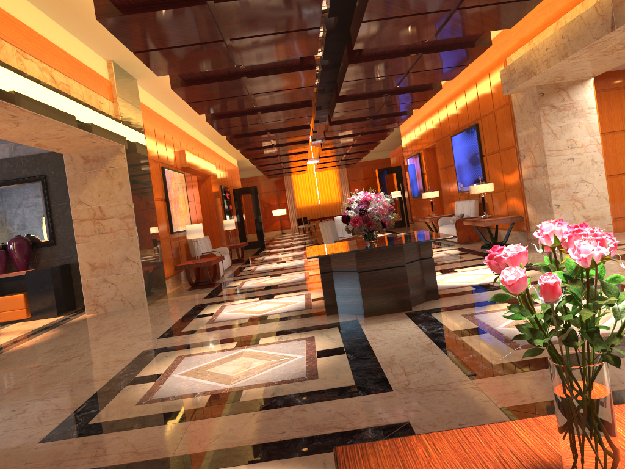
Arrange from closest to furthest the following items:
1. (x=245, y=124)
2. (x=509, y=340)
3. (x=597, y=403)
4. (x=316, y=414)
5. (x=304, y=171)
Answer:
(x=597, y=403)
(x=316, y=414)
(x=509, y=340)
(x=245, y=124)
(x=304, y=171)

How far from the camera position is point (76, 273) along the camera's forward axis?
1013cm

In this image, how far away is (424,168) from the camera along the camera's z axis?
17295 mm

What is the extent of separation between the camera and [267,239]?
28306mm

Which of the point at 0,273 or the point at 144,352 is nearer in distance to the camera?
the point at 144,352

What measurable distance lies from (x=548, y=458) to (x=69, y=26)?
7.89 meters

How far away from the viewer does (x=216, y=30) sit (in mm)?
5812

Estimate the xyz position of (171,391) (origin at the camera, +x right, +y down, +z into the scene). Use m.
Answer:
(-1.08, 1.37, 4.15)

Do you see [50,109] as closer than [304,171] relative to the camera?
Yes

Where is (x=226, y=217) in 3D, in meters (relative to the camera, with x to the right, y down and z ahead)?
(-3.16, 0.16, 19.81)

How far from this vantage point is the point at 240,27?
584 centimetres

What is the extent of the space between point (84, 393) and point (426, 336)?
290 cm

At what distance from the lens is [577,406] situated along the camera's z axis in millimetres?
1152

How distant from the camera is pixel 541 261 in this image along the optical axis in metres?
8.03

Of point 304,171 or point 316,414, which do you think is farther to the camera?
point 304,171

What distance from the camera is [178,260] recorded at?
11.9 metres

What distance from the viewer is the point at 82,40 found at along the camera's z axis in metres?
8.00

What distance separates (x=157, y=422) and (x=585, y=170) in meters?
7.98

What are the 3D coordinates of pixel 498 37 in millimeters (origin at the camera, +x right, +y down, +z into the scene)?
(3474, -3275, 10109)

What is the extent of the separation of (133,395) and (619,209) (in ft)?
30.6

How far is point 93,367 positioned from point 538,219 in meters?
7.58

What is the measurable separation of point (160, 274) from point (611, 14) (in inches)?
322

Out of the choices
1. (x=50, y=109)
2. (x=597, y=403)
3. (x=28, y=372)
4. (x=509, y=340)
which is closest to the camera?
(x=597, y=403)
